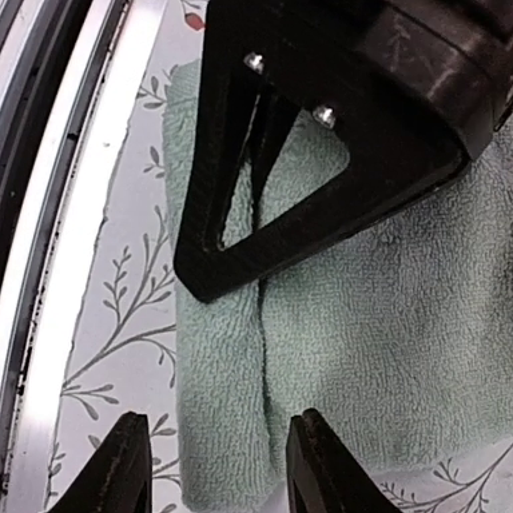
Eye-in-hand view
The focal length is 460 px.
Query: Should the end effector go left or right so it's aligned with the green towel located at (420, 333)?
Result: right
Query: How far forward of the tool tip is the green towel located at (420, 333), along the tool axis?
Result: approx. 39 mm
